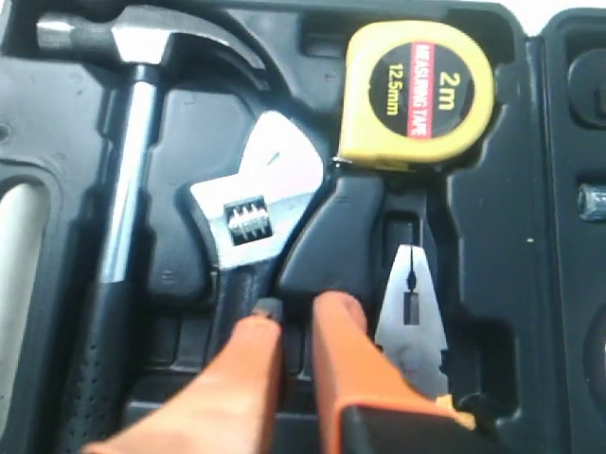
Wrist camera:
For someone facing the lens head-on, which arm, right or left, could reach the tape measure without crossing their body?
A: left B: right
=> A
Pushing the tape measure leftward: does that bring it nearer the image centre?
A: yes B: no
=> A
